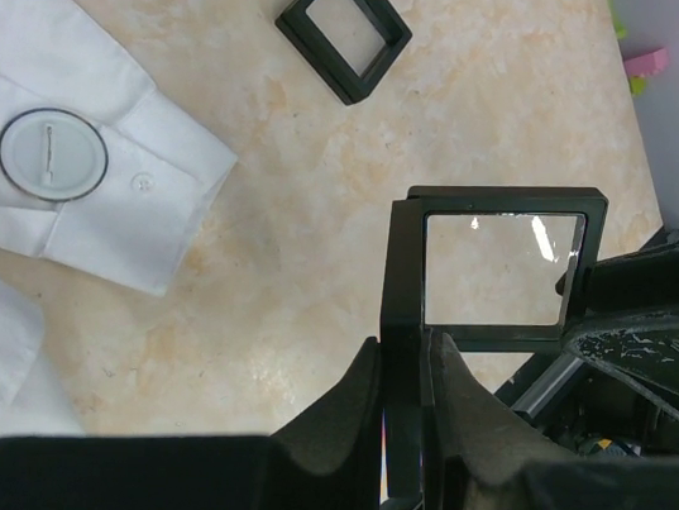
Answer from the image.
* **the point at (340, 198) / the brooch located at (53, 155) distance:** 164 millimeters
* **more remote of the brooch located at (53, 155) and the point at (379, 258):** the point at (379, 258)
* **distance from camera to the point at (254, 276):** 334 millimeters
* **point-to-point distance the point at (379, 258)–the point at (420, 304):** 251 millimeters
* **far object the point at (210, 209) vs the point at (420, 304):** the point at (210, 209)
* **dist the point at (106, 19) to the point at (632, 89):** 598 millimeters
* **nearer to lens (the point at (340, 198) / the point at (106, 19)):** the point at (106, 19)
